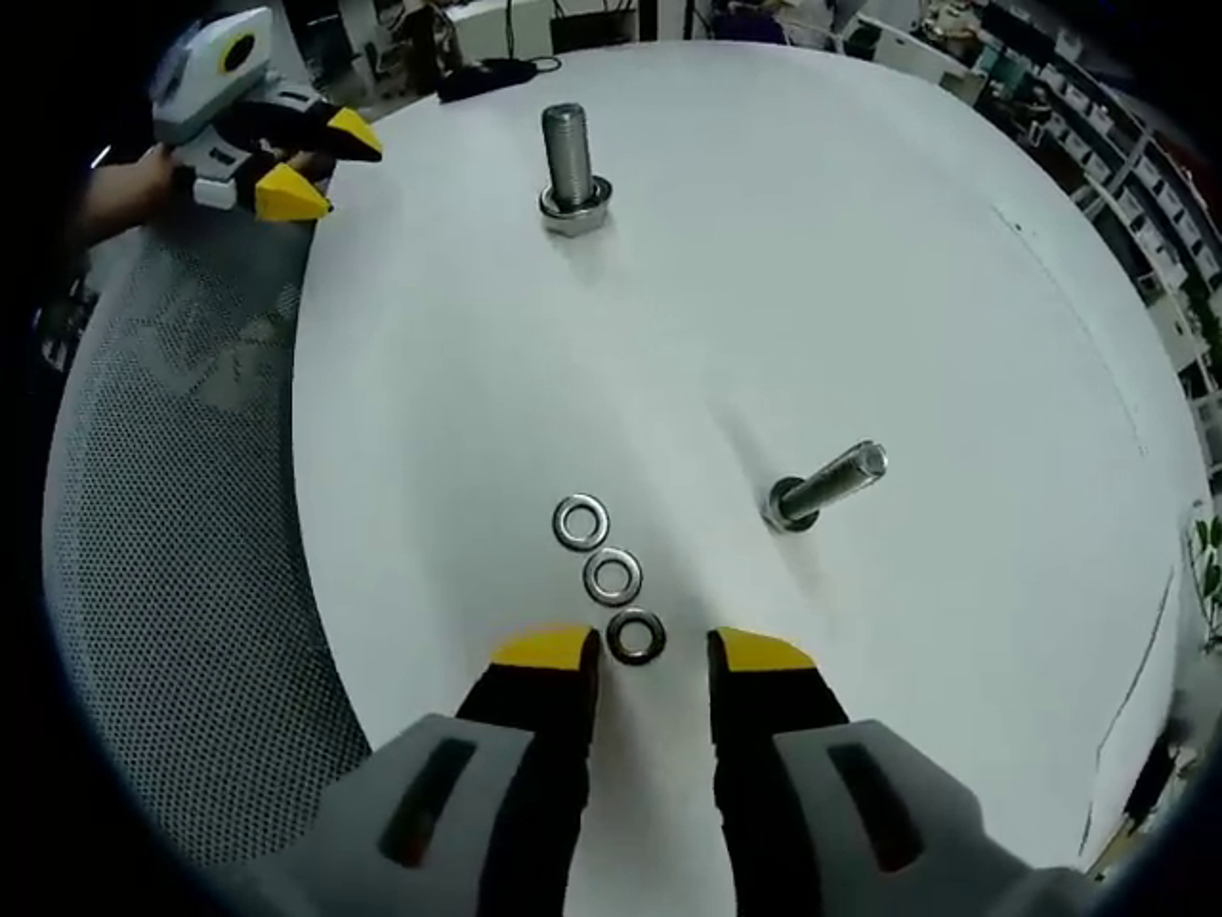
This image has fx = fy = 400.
In this image, the depth of the washer @ (608,554) is roughly 13.3 cm.
To grasp the washer @ (608,554), the gripper must open about 1.9 cm.
